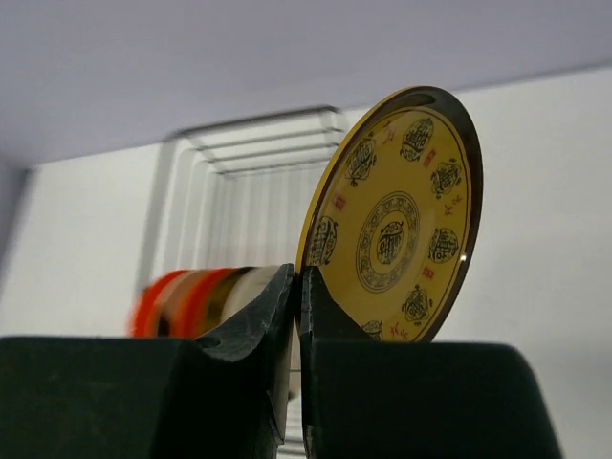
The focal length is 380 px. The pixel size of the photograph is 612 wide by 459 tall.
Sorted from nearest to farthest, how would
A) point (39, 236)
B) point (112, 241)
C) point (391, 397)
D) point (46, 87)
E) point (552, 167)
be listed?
point (391, 397) → point (552, 167) → point (46, 87) → point (112, 241) → point (39, 236)

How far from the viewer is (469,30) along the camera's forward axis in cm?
44.1

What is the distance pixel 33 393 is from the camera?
31 mm

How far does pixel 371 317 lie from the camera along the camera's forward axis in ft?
0.67

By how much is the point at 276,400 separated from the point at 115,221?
651 millimetres

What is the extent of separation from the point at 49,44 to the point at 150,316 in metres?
0.37

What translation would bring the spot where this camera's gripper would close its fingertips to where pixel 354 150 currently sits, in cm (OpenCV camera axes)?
(2.3, -5.3, 1.8)

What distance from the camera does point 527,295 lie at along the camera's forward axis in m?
0.42

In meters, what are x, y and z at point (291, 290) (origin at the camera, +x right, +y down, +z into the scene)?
(-0.007, 0.020, 0.117)

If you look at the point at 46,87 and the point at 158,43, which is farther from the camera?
the point at 46,87

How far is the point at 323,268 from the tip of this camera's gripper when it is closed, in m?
0.03

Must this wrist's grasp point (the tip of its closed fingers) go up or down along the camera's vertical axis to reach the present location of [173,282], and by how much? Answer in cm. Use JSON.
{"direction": "down", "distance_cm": 4.3}

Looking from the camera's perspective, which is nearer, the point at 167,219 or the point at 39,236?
the point at 167,219

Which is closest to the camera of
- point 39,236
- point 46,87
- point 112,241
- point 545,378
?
point 545,378

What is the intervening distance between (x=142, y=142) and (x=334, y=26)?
416 millimetres

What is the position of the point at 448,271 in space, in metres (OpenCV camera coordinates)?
(0.080, 0.026, 0.223)

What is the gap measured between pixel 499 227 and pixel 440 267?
0.28 metres

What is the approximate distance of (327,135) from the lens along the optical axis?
568mm

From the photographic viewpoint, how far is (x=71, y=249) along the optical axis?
25.35 inches

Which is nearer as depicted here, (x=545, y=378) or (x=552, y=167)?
(x=545, y=378)

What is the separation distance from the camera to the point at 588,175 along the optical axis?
0.44m

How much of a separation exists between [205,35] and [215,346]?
0.48m

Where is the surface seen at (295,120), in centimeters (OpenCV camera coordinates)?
(-3.1, -16.9, 59.5)

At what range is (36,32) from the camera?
0.46 metres

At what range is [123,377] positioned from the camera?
1.25 inches

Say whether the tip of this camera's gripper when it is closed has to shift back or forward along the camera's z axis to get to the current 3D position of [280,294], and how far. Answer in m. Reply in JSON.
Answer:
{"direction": "back", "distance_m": 0.040}

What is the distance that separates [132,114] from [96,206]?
181 millimetres
